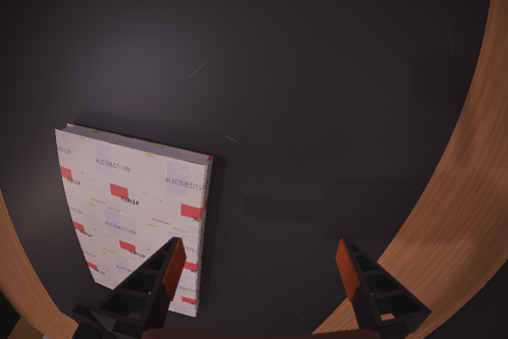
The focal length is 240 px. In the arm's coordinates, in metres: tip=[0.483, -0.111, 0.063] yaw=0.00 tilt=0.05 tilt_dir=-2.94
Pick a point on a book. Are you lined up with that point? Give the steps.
Book: pixel (134, 204)
Where the gripper would land: (264, 202)
Error right in the image ~ -0.085 m
Error up in the image ~ 0.003 m
Image right, in the arm's axes = (cos(yaw), sin(yaw)) = (cos(0.00), sin(0.00)) = (1.000, 0.000)
Image up, in the arm's axes = (-sin(yaw), cos(yaw)) = (0.000, 1.000)
Move = error right * image right + error up * image up = -0.085 * (1.000, 0.000) + 0.003 * (0.000, 1.000) = (-0.085, 0.003) m
New position = tip + move = (0.483, -0.111) + (-0.085, 0.003) = (0.398, -0.108) m
Length of the move = sqrt((-0.085)**2 + 0.003**2) = 0.085 m
Lined up (within 0.02 m)? 0.085 >= 0.02, so no
